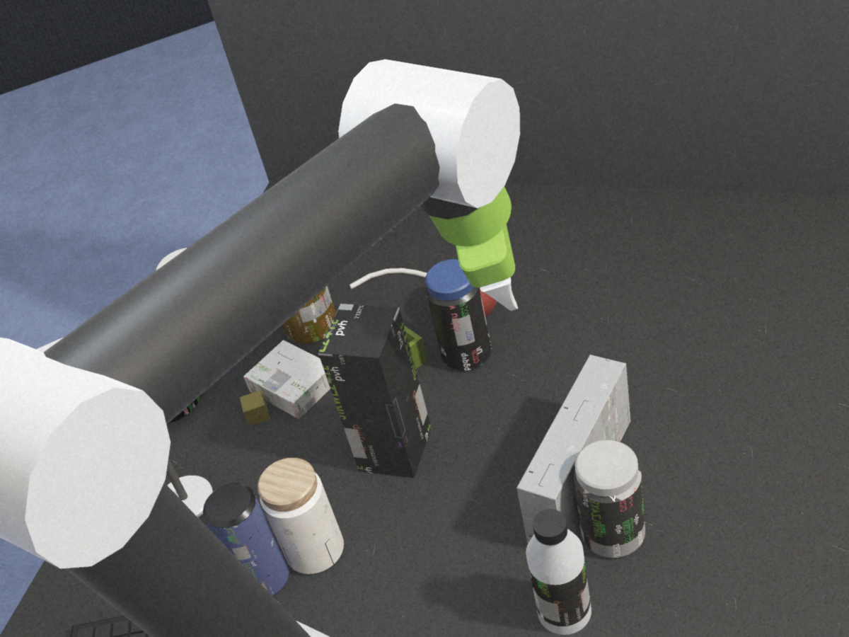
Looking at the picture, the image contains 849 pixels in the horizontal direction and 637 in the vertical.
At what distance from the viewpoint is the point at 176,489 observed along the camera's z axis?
1258 millimetres

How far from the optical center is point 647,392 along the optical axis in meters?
1.276

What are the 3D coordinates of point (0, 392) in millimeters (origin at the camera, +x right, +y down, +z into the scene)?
(-229, 40, 609)

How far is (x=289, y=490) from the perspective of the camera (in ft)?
3.621

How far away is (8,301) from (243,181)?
62.4 cm

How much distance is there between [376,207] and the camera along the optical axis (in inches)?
32.45

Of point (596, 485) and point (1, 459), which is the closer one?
point (1, 459)

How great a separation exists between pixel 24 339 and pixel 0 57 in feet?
3.834

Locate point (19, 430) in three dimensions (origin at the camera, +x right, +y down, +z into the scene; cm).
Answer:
(-21.1, 5.8, 58.8)

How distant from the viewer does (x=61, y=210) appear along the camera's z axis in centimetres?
286.0

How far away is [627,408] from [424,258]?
1.317 ft

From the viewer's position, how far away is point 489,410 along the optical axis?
1.298m

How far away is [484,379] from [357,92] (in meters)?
0.505

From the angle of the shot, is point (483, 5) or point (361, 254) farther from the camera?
point (483, 5)

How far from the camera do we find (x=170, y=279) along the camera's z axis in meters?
0.709

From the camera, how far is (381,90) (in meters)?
0.909

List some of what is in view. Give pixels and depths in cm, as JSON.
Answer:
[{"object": "jar", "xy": [300, 515], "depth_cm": 110.7}]

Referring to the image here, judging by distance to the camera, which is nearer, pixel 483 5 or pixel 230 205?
pixel 483 5
